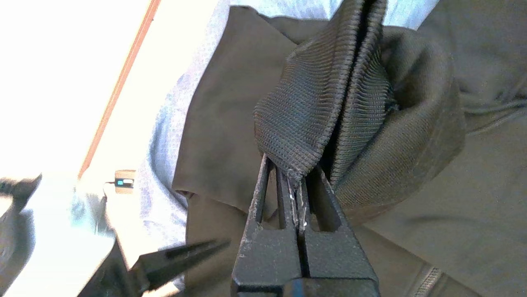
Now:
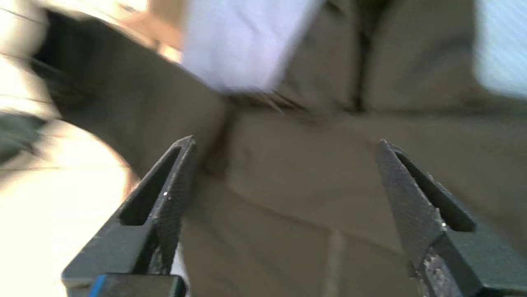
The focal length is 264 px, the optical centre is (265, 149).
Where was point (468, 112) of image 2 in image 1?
out of view
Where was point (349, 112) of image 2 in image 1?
out of view
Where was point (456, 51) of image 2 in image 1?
out of view
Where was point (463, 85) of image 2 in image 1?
out of view
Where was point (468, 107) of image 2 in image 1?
out of view
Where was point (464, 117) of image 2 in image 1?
out of view
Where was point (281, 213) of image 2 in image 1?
[365, 221]
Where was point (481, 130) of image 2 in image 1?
out of view
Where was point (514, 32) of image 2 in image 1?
out of view
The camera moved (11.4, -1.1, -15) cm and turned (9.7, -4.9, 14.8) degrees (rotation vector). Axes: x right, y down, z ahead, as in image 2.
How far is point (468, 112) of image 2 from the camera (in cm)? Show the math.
Same point in image 1: out of view, so can't triangulate
Depth ≈ 27.4 cm
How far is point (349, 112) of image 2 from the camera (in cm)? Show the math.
Same point in image 1: out of view, so can't triangulate
Depth ≈ 33.0 cm
